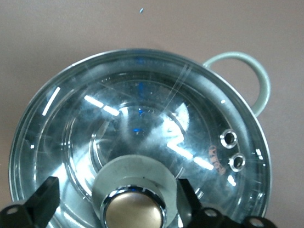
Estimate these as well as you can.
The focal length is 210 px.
Please state the horizontal and vertical adjustment that aligns the gripper's axis with the lid located at (135, 124). Give it in millimeters. Number only. Use signs: + is left and up.
Answer: [-15, 34]
Please state the horizontal and vertical adjustment that aligns the gripper's axis with the tan knob located at (134, 213). Give it in millimeters. Number only. Positive means left and up.
Answer: [-12, -5]
Please estimate how far the lid located at (135, 124) lies ahead of the gripper tips along its pointing axis. Give it in millimeters. Number only.
Answer: 112
